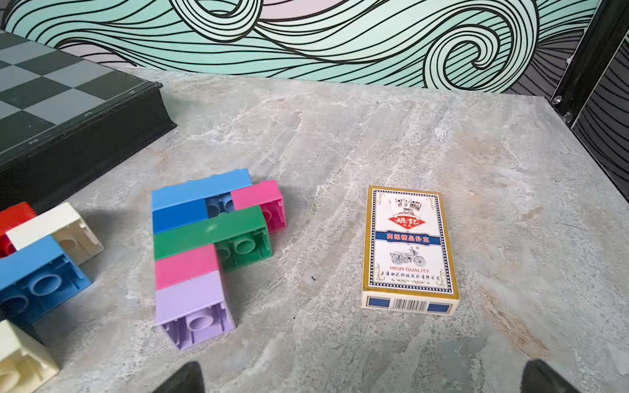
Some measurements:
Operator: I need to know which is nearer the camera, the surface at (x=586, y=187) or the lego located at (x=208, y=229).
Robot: lego located at (x=208, y=229)
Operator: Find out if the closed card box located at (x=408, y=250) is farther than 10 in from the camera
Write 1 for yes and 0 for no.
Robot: 0
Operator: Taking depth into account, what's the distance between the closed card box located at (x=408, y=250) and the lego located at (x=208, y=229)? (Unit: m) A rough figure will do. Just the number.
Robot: 0.13
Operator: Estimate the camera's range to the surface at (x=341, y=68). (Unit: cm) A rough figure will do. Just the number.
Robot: 44
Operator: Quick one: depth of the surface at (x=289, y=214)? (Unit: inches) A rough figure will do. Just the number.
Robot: 10
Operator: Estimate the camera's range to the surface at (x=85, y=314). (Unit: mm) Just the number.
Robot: 208
